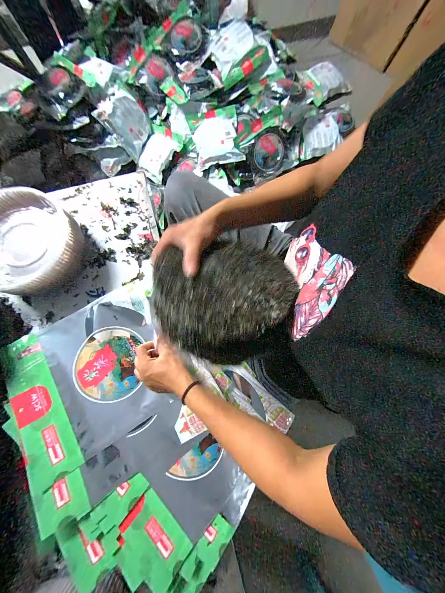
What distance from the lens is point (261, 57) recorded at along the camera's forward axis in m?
1.16

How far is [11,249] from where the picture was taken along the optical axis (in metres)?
0.43

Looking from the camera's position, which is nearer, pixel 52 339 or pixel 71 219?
pixel 52 339

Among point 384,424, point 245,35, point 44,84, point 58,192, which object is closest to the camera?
point 384,424

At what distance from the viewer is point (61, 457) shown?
0.35 metres

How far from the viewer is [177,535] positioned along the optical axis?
36.1cm

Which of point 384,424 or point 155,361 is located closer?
point 384,424

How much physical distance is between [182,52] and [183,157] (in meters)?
0.57

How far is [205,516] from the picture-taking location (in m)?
0.38

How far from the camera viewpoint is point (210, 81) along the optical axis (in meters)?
1.16

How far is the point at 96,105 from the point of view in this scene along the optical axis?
1087 millimetres

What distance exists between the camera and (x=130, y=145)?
1205 millimetres

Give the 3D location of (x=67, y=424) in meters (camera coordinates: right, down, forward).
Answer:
(-0.298, 0.247, 0.375)

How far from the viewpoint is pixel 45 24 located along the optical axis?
4.278ft

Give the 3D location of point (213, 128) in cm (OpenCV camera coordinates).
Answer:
(-5.2, -93.7, 115.3)

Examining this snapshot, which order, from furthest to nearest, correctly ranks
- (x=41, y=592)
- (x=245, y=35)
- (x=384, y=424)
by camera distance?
(x=245, y=35)
(x=41, y=592)
(x=384, y=424)

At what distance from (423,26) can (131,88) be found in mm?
1804

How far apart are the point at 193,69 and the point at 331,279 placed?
1596mm

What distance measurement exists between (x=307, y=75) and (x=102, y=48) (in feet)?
4.25

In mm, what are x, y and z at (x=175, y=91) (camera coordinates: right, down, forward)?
(-260, -1133, 1139)

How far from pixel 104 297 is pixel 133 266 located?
0.357ft

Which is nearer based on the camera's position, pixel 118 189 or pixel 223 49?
pixel 118 189

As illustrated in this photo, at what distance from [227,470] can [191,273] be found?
0.42m
